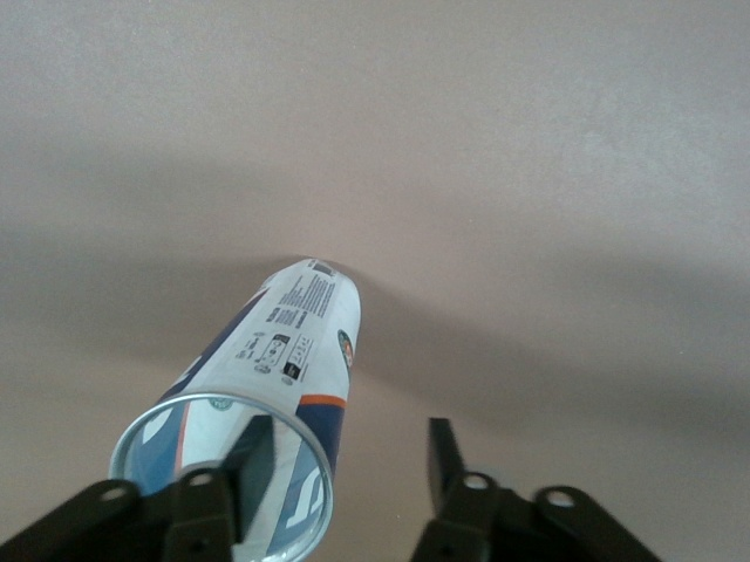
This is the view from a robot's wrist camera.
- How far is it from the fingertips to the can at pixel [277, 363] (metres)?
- Distance is 0.043 m.
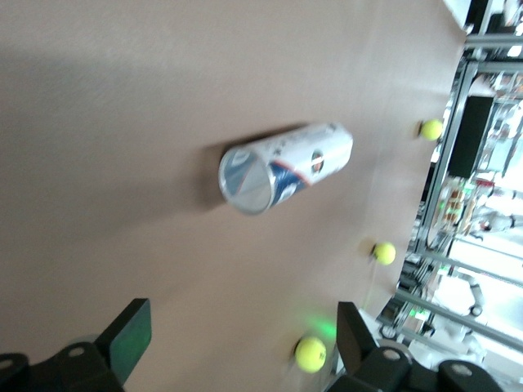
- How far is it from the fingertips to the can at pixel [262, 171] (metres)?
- Distance is 0.191 m.
